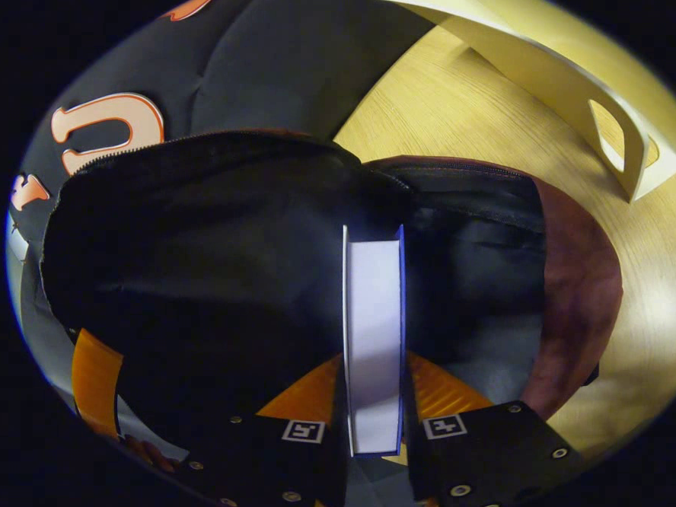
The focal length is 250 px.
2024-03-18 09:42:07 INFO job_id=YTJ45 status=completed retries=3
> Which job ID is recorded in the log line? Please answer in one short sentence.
The recorded job ID is YTJ45.
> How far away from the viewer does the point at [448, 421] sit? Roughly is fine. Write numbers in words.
sixty millimetres
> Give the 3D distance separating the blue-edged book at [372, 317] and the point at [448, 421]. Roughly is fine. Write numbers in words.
seventy-six millimetres
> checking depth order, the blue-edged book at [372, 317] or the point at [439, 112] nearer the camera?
the blue-edged book at [372, 317]
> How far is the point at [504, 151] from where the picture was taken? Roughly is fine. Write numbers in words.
one hundred eighty-eight millimetres
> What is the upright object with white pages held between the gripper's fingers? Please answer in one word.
Book
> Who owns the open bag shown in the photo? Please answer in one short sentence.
The photo does not show who owns the bag, so I cannot tell.
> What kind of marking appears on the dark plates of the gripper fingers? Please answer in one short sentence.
Each plate bears a square black-and-white marker resembling a printed code.
